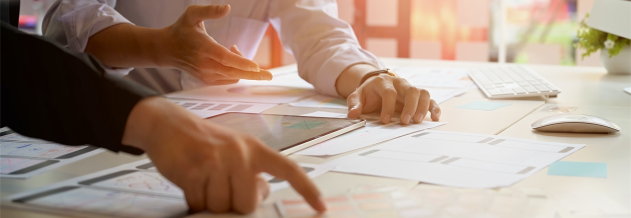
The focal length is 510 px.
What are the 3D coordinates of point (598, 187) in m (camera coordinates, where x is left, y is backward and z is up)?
(-0.31, -0.56, -0.09)

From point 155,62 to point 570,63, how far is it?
3415 millimetres

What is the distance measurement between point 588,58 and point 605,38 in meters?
2.13

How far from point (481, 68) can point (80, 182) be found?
1401 millimetres

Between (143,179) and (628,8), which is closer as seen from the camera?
(143,179)

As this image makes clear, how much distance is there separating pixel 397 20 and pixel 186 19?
125 inches

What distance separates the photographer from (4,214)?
515mm

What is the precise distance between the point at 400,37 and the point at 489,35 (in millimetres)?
676

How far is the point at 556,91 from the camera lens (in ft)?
3.80

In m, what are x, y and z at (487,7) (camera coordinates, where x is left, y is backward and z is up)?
(-1.28, -3.78, 0.76)

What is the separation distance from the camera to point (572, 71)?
1708mm

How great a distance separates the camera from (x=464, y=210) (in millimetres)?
494

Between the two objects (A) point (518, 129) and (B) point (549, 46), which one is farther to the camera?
(B) point (549, 46)

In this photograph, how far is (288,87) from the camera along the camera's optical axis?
1.41m

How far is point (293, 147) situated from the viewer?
728 mm

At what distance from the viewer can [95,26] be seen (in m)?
1.17

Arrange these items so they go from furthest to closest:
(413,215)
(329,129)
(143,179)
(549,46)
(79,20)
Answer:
(549,46) → (79,20) → (329,129) → (143,179) → (413,215)

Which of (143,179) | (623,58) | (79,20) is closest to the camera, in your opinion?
(143,179)

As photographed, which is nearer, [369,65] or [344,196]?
[344,196]

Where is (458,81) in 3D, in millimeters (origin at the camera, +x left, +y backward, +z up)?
(-414, -1467, 78)

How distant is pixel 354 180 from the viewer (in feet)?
1.95

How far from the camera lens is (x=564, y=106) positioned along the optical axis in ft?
3.56

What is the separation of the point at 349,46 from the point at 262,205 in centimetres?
88
